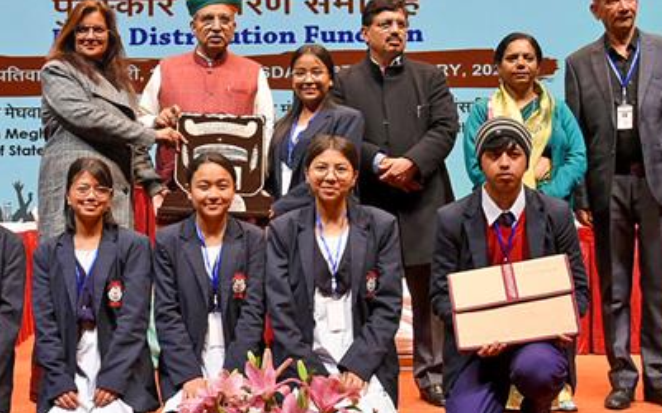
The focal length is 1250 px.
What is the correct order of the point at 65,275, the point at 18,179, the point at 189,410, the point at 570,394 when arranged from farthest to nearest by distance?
the point at 18,179 > the point at 570,394 > the point at 65,275 > the point at 189,410

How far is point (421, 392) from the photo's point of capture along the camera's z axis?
4.64 metres

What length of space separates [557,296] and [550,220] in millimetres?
327

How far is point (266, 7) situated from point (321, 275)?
3753 millimetres

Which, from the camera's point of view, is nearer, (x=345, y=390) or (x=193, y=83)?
(x=345, y=390)

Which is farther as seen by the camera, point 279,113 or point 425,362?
point 279,113

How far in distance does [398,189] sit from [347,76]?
0.46 m

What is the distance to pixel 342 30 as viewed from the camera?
24.1 feet

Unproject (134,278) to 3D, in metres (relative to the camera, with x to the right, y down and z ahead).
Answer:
(-0.61, 0.22, 3.84)

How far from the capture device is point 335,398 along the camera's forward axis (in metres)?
2.63

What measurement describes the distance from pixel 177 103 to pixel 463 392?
1425mm

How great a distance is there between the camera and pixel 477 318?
3.66m

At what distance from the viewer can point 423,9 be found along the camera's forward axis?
732 cm

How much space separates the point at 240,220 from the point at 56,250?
0.64 m

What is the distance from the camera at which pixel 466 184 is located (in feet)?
24.4

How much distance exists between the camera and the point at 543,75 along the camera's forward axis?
7233 millimetres

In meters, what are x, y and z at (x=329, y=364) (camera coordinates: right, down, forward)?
(-0.01, 0.47, 3.79)

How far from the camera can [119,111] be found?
4.10m

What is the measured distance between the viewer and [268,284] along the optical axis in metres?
3.83

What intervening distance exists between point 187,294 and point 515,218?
1033mm

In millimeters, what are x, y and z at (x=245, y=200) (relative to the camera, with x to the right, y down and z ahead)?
(-291, -19, 4243)

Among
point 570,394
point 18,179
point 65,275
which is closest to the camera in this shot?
point 65,275
